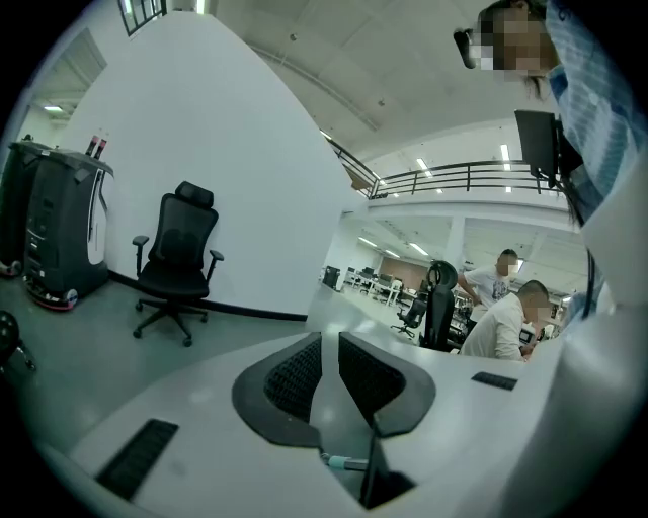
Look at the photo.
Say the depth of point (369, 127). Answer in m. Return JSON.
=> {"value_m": 4.737}
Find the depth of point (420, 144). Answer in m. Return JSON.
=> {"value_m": 4.543}
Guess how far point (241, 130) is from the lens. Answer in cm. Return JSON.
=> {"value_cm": 118.7}
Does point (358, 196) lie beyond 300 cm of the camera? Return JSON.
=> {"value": true}
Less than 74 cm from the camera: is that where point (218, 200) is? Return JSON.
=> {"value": false}
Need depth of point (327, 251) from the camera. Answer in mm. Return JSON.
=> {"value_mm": 2114}
